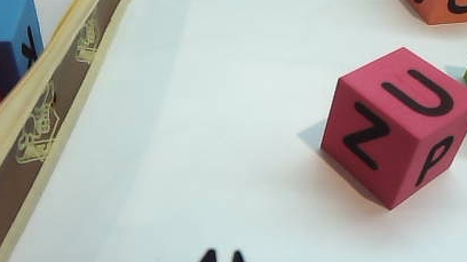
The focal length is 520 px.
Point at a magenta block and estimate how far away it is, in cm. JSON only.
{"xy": [402, 116], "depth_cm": 23.4}
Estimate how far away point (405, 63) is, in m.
0.266
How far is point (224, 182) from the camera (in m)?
0.255
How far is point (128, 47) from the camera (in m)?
0.329
